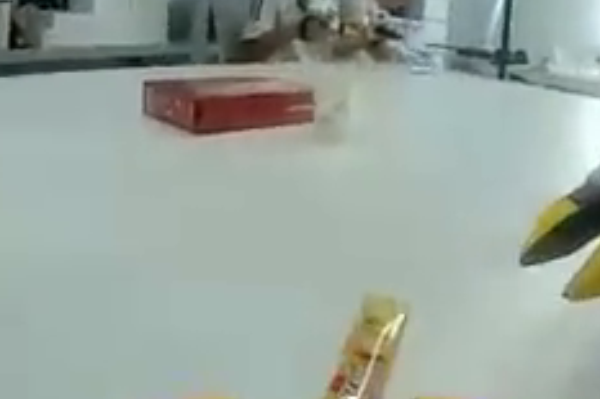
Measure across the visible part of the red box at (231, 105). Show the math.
Real size ≈ 24.9 cm
Opposite edges: (145, 105), (312, 105)
Size in the image = 312 - 145 = 167 px
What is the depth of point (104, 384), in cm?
23.5
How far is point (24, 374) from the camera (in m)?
0.23
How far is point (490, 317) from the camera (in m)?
0.34
